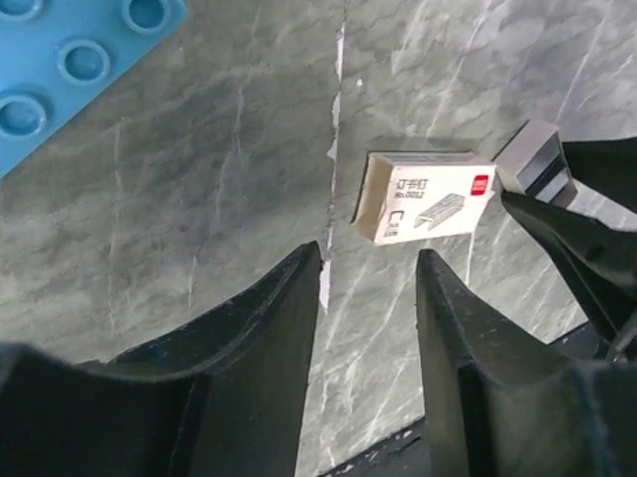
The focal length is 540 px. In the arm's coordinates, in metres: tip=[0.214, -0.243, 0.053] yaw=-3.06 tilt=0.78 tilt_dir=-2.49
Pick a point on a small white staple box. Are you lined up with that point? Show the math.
Small white staple box: pixel (415, 195)
Where the gripper would land, going straight down: (290, 198)
Offset right in the picture ≈ 0.041 m
Offset up in the picture ≈ -0.005 m
Picture right, in the arm's axes = (cos(yaw), sin(yaw)) = (cos(-3.06), sin(-3.06)) = (-0.997, -0.082)
Picture up, in the arm's axes = (-sin(yaw), cos(yaw)) = (0.082, -0.997)
Move = offset right × picture right + offset up × picture up = 0.041 × (-0.997, -0.082) + (-0.005) × (0.082, -0.997) = (-0.041, 0.002) m
Target = tip + move = (0.214, -0.243) + (-0.041, 0.002) = (0.173, -0.241) m
Length of the move = √((-0.041)² + 0.002²) = 0.041 m
Lined up (within 0.02 m)? 0.041 ≥ 0.02, so no
